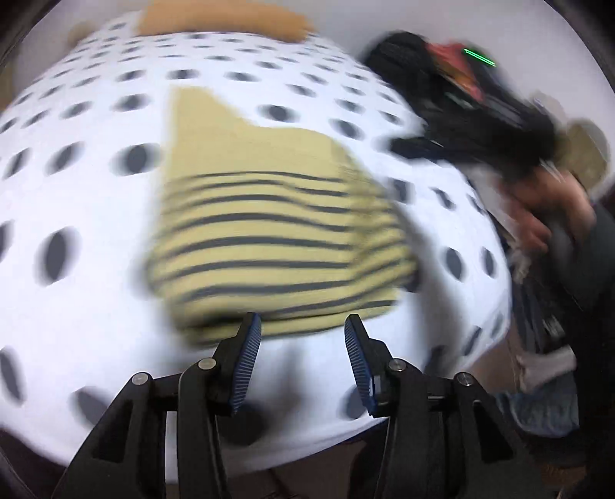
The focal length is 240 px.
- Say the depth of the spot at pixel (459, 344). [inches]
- It's 11.5 inches away.
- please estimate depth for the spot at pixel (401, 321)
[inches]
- The camera is 9.9 inches from the spot at pixel (401, 321).
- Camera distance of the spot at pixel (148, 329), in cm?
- 16.7 centimetres, roughly.
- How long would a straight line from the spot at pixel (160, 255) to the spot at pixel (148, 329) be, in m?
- Straight line: 0.066 metres.
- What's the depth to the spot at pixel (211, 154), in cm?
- 21.4 centimetres from the camera.
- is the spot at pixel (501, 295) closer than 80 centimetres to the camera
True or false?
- true
